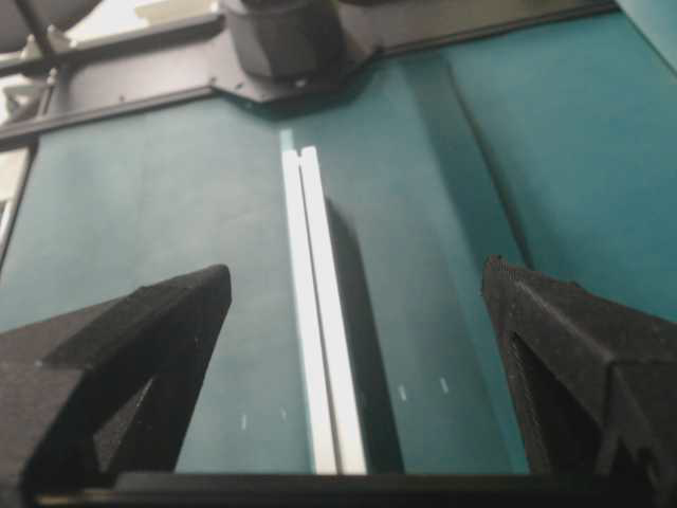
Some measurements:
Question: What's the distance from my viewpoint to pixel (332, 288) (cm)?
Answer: 48.1 cm

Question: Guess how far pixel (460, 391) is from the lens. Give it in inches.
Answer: 18.3 in

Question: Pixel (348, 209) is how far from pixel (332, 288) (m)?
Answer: 0.120 m

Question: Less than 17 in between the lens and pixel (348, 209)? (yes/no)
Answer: no

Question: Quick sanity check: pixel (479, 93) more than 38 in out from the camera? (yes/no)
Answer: no

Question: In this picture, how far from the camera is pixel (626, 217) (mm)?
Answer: 520 mm

